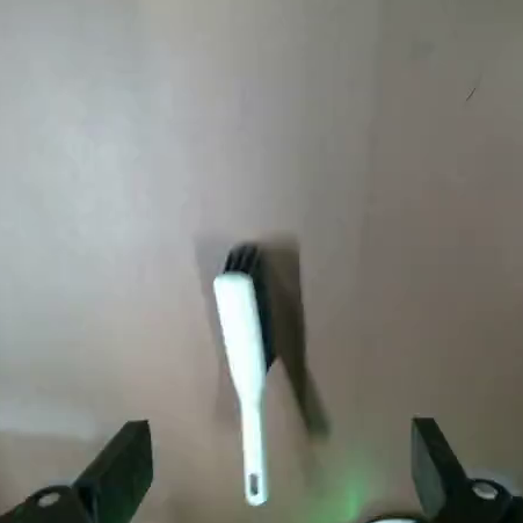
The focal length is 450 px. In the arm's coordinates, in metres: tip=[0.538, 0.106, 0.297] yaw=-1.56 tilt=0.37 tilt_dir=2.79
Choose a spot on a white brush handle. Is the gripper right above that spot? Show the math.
White brush handle: pixel (255, 472)
Going straight down, the gripper lands at: (344, 183)
Error right in the image: about -0.084 m
Error up in the image: about -0.304 m
Image right, in the arm's axes = (cos(yaw), sin(yaw)) = (cos(-1.56), sin(-1.56)) = (0.011, -1.000)
Image up, in the arm's axes = (-sin(yaw), cos(yaw)) = (1.000, 0.011)
Move = error right * image right + error up * image up = -0.084 * (0.011, -1.000) + (-0.304) * (1.000, 0.011) = (-0.305, 0.081) m
New position = tip + move = (0.538, 0.106) + (-0.305, 0.081) = (0.233, 0.187) m
Distance to move = sqrt((-0.305)^2 + 0.081^2) = 0.316 m
Lined up (within 0.02 m)? 0.316 >= 0.02, so no
